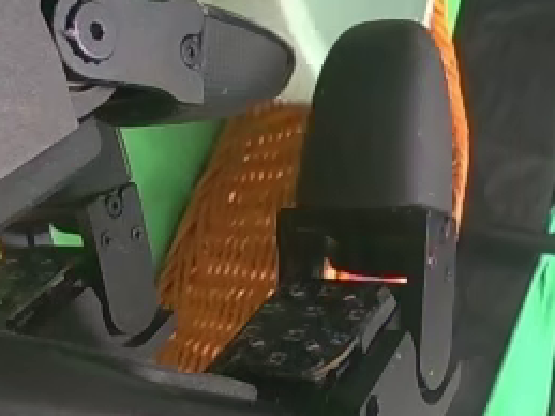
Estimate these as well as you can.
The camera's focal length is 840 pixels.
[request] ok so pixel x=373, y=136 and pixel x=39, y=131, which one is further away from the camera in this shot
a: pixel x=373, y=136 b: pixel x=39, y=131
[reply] a
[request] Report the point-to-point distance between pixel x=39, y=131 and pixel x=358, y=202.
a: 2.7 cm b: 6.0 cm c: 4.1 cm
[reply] b
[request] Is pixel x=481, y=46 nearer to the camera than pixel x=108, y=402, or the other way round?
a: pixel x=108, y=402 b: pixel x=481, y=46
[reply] a
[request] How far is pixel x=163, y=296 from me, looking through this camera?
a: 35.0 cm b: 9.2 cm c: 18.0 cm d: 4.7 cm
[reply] a
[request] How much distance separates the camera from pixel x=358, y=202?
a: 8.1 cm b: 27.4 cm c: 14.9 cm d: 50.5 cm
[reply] c
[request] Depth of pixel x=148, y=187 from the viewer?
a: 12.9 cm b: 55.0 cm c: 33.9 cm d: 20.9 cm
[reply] c
